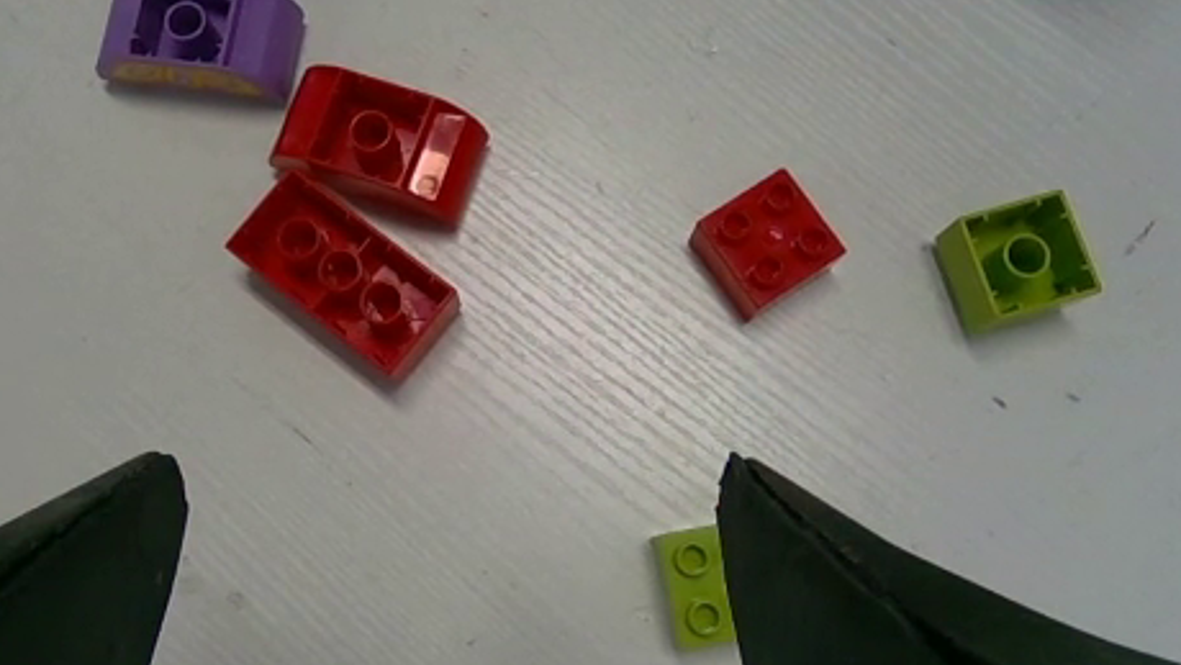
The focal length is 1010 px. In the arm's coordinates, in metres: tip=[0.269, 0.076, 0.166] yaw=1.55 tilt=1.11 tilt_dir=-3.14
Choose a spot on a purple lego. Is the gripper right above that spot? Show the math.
Purple lego: pixel (186, 32)
Going straight down, the gripper lands at: (491, 540)
Gap right in the picture ≈ -0.099 m
Gap up in the picture ≈ 0.161 m
Picture right, in the arm's axes = (cos(yaw), sin(yaw)) = (cos(1.55), sin(1.55)) = (0.021, 1.000)
Picture up, in the arm's axes = (-sin(yaw), cos(yaw)) = (-1.000, 0.021)
Move = gap right × picture right + gap up × picture up = -0.099 × (0.021, 1.000) + 0.161 × (-1.000, 0.021) = (-0.163, -0.096) m
Goal = tip + move = (0.269, 0.076) + (-0.163, -0.096) = (0.106, -0.020) m
Length of the move = √((-0.163)² + (-0.096)²) = 0.189 m
Lined up (within 0.02 m)? 0.189 ≥ 0.02, so no
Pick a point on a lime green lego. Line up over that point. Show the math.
Lime green lego: pixel (1012, 263)
Going straight down, the gripper lands at: (491, 540)
Gap right in the picture ≈ 0.155 m
Gap up in the picture ≈ 0.082 m
Picture right, in the arm's axes = (cos(yaw), sin(yaw)) = (cos(1.55), sin(1.55)) = (0.021, 1.000)
Picture up, in the arm's axes = (-sin(yaw), cos(yaw)) = (-1.000, 0.021)
Move = gap right × picture right + gap up × picture up = 0.155 × (0.021, 1.000) + 0.082 × (-1.000, 0.021) = (-0.079, 0.157) m
Goal = tip + move = (0.269, 0.076) + (-0.079, 0.157) = (0.190, 0.233) m
Length of the move = √((-0.079)² + 0.157²) = 0.176 m
Lined up already (within 0.02 m)? 0.176 ≥ 0.02, so no
